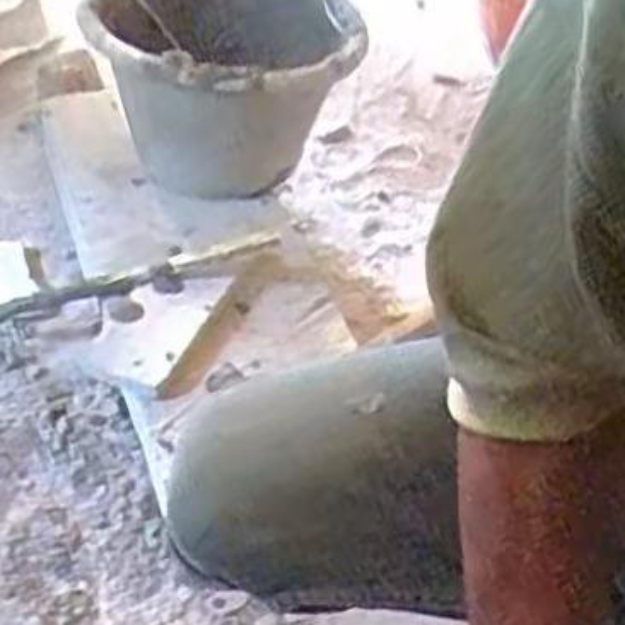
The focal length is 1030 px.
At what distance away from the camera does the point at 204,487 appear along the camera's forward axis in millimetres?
530

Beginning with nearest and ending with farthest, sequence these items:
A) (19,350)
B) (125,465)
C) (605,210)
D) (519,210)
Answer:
(605,210), (519,210), (125,465), (19,350)

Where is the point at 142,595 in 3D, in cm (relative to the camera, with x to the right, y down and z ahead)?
(-13.2, 22.0, 78.4)

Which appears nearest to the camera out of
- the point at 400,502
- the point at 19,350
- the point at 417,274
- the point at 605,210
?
the point at 605,210

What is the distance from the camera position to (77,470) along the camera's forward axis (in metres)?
0.85

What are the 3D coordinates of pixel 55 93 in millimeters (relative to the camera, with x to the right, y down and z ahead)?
(-290, -246, 1176)

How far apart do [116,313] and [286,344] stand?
15.0cm

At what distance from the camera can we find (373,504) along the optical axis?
52.9cm

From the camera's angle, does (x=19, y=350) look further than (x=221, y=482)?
Yes

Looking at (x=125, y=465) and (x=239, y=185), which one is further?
(x=239, y=185)

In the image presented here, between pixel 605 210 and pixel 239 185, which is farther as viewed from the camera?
pixel 239 185

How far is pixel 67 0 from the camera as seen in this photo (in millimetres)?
1357

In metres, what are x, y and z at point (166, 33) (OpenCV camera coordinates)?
(-0.139, -0.262, 0.996)

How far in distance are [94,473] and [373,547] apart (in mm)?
382

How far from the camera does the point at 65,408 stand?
89.7 cm

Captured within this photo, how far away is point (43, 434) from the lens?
873mm

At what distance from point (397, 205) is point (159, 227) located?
32.7 cm

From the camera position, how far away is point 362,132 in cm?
133.2

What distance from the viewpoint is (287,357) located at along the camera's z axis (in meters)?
0.90

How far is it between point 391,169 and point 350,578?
2.645 feet

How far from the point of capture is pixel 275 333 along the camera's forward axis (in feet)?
2.99

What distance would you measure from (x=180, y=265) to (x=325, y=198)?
33.1 cm

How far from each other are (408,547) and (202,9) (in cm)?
64.4
